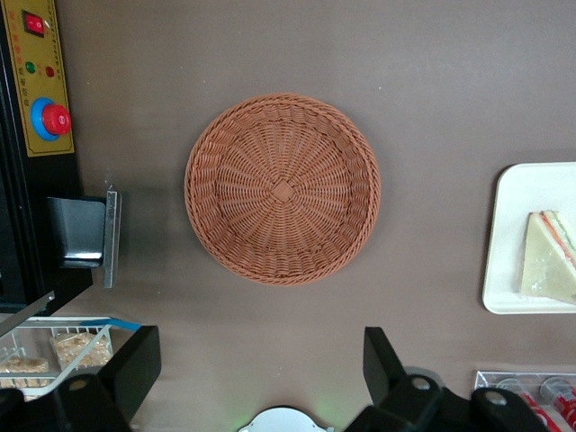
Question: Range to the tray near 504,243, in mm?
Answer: 585 millimeters.

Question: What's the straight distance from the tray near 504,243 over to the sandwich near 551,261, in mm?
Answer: 89 millimeters.

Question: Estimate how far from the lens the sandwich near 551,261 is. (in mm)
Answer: 590 millimeters.

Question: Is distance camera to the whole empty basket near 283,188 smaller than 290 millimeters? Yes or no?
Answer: No.

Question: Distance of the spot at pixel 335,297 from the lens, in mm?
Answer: 630 millimeters.

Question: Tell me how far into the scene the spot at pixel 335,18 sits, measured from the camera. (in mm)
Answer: 502 millimeters.

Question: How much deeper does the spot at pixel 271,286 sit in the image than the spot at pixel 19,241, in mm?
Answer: 173 millimeters.

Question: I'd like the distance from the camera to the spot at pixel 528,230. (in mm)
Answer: 576 millimeters.

